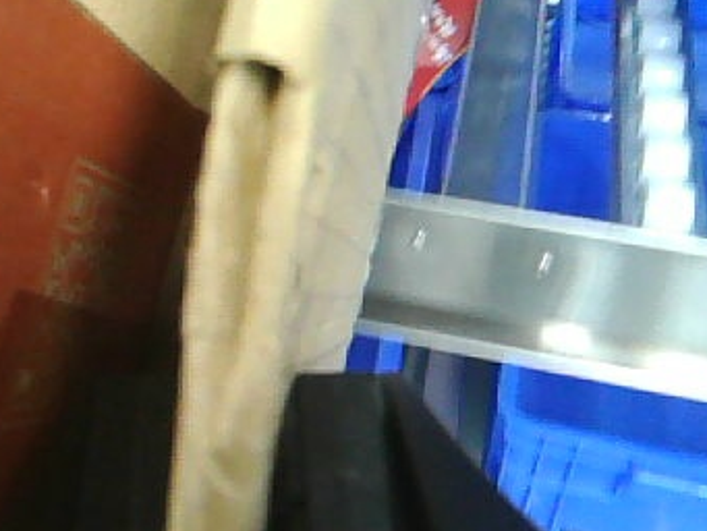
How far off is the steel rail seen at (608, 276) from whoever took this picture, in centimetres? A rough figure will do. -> Around 49cm.
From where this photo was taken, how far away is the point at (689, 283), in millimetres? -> Around 481mm.
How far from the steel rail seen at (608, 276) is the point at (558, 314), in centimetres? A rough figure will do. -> Around 3cm.
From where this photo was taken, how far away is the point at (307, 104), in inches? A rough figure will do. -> Around 3in.
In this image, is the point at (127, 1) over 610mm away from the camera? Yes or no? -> No.
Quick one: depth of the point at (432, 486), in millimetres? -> Around 90mm.
